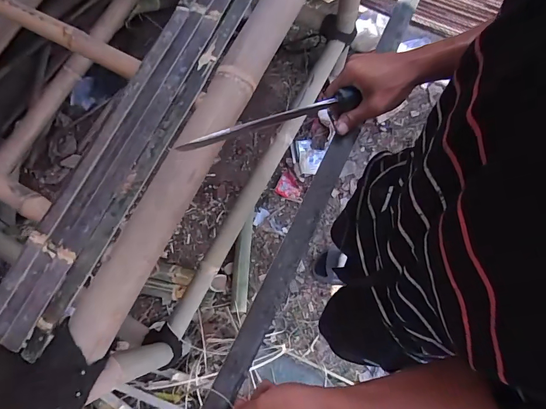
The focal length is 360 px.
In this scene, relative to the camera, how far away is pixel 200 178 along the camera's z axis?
584 millimetres

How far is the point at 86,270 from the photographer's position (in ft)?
1.803

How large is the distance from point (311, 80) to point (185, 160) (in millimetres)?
888

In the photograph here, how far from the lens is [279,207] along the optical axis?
4.844 feet

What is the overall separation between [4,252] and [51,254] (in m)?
0.871

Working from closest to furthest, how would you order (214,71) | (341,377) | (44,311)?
(44,311)
(214,71)
(341,377)

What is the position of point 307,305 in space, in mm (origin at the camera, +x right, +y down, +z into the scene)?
(134, 391, 1394)

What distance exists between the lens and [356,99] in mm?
485

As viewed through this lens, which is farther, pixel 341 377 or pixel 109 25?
pixel 109 25

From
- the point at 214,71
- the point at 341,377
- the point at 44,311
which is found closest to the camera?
the point at 44,311

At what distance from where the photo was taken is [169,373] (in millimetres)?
1285

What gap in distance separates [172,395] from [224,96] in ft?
3.694

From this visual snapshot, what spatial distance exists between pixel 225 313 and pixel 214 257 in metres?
0.323

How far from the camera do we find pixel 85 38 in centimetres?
68.5

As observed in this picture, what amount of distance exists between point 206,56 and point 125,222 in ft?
1.036

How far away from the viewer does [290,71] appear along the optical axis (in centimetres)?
159.1

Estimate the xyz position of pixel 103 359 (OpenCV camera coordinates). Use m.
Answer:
(-0.255, 0.233, 0.544)

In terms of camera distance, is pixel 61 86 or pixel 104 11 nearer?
pixel 61 86

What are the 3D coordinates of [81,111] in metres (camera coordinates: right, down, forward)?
(-0.838, -0.408, 1.584)

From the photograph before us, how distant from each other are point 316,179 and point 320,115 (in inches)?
44.50

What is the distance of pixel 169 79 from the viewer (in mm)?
620

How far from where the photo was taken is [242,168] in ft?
4.960
